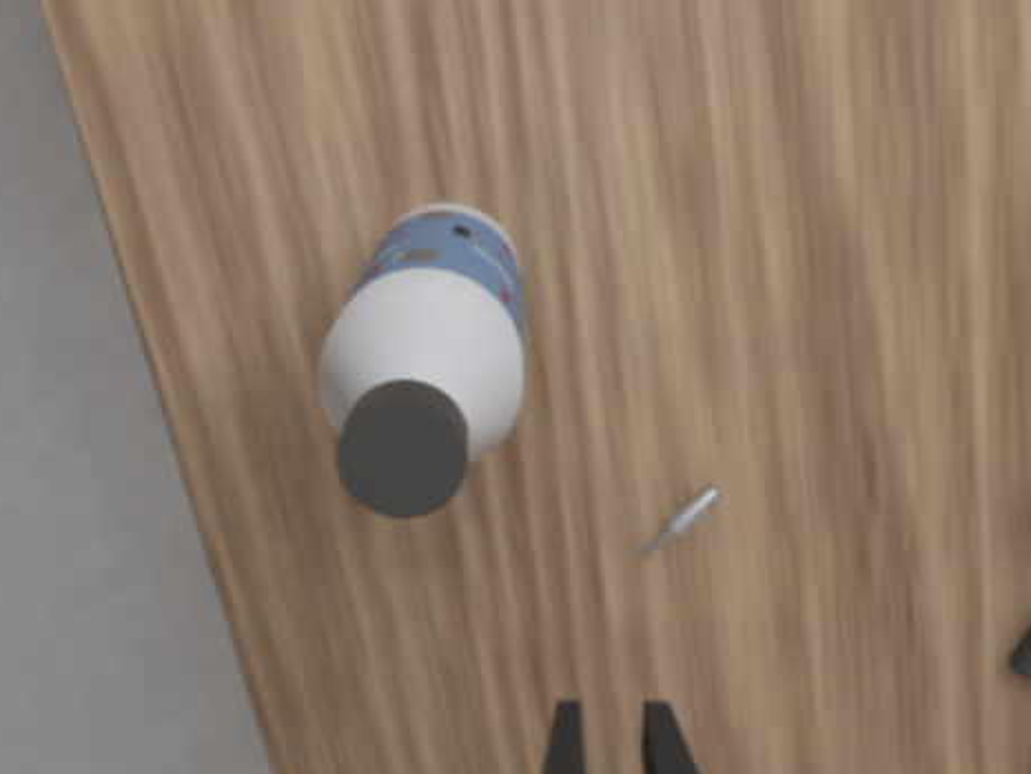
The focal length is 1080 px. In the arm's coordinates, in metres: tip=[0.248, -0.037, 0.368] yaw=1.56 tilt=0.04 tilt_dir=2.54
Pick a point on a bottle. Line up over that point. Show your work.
Bottle: at (424, 360)
Spot straight below the gripper: (546, 230)
Offset right in the image ≈ -0.034 m
Offset up in the image ≈ -0.002 m
Image right, in the arm's axes = (cos(yaw), sin(yaw)) = (cos(1.56), sin(1.56)) = (0.011, 1.000)
Image up, in the arm's axes = (-sin(yaw), cos(yaw)) = (-1.000, 0.011)
Move = offset right × image right + offset up × image up = -0.034 × (0.011, 1.000) + (-0.002) × (-1.000, 0.011) = (0.002, -0.034) m
Goal = tip + move = (0.248, -0.037) + (0.002, -0.034) = (0.250, -0.071) m
Length of the move = √(0.002² + (-0.034)²) = 0.034 m
Already lined up (within 0.02 m)? 0.034 ≥ 0.02, so no
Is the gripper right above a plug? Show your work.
Plug: at (684, 517)
Spot straight below the gripper: (546, 230)
Offset right in the image ≈ 0.057 m
Offset up in the image ≈ -0.114 m
Image right, in the arm's axes = (cos(yaw), sin(yaw)) = (cos(1.56), sin(1.56)) = (0.011, 1.000)
Image up, in the arm's axes = (-sin(yaw), cos(yaw)) = (-1.000, 0.011)
Move = offset right × image right + offset up × image up = 0.057 × (0.011, 1.000) + (-0.114) × (-1.000, 0.011) = (0.115, 0.056) m
Goal = tip + move = (0.248, -0.037) + (0.115, 0.056) = (0.363, 0.019) m
Length of the move = √(0.115² + 0.056²) = 0.128 m
Lined up (within 0.02 m)? 0.128 ≥ 0.02, so no
